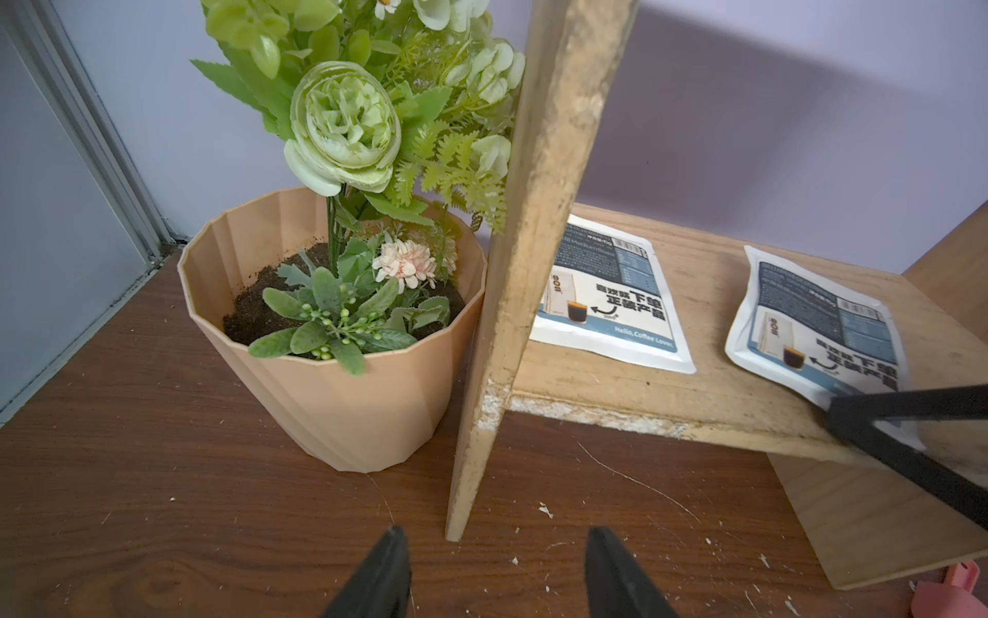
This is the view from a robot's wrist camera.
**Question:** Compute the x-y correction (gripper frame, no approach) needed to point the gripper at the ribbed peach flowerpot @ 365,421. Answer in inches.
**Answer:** left by 4, down by 3

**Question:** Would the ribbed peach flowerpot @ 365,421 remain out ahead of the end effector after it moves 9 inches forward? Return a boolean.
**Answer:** false

